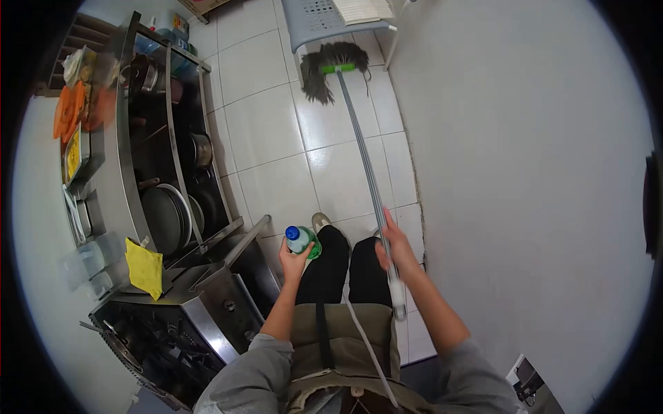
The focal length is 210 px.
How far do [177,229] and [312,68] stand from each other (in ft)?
3.171

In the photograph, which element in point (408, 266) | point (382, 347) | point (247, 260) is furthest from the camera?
point (247, 260)

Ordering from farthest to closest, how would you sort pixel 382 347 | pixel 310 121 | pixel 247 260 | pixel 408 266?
1. pixel 310 121
2. pixel 247 260
3. pixel 382 347
4. pixel 408 266

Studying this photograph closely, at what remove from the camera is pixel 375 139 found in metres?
1.062

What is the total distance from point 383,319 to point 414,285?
24.3cm

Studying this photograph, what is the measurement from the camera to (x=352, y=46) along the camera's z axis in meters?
0.901

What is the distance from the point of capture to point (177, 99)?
75.9 centimetres

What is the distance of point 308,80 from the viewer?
0.939 metres

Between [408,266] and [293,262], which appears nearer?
[408,266]

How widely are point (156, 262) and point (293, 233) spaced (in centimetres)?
39.3

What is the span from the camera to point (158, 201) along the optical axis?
582 millimetres

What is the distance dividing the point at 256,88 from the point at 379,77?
2.187 ft

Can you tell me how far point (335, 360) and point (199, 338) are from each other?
0.360 metres

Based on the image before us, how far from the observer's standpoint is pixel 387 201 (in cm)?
112.9

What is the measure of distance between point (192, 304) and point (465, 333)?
1.934 feet

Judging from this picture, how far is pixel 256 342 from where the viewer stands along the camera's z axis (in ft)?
1.169

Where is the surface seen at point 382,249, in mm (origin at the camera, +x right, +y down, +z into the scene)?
(94, 90, 418)

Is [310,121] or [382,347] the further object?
[310,121]

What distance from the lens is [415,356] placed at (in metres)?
1.459

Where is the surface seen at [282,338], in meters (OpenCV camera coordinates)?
(-0.115, 0.287, 0.381)

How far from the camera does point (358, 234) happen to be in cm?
113.7

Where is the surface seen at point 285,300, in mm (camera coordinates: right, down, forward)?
(-120, 229, 461)
